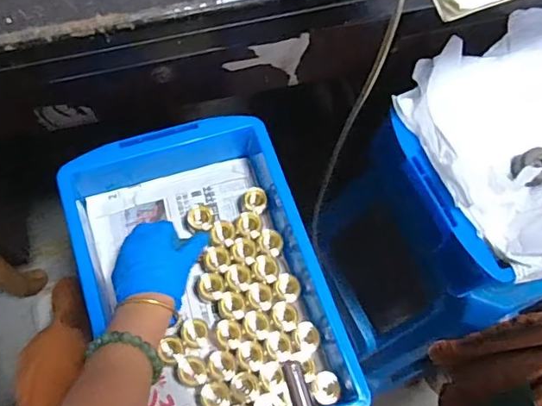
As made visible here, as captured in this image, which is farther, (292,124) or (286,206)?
(292,124)

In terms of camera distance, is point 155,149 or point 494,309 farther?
point 494,309

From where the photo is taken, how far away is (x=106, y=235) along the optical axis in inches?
23.17

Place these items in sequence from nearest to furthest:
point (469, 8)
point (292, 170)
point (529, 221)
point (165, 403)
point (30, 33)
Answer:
point (30, 33) < point (469, 8) < point (165, 403) < point (529, 221) < point (292, 170)

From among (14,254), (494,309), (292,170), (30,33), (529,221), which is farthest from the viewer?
(292,170)

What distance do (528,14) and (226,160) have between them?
16.25 inches

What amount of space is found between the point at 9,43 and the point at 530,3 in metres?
0.595

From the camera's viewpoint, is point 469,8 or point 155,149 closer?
point 469,8

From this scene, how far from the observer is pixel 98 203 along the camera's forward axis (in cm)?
60.3

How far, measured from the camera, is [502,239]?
1.906ft

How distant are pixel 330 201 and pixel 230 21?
564 mm

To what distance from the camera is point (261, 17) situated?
1.330 ft

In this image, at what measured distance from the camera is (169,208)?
0.617 m

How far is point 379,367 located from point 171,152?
611mm

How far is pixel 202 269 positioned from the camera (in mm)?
589

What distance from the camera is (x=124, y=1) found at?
15.05 inches

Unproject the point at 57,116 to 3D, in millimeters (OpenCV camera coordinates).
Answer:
(-248, -100, 572)

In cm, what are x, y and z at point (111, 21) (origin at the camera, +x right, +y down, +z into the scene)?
(-11.9, -13.5, 37.4)

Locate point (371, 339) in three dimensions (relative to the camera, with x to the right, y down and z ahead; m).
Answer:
(0.178, 0.246, 0.924)

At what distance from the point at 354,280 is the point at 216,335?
44.1 cm

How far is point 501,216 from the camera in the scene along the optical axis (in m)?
0.610

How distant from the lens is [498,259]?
0.568 metres
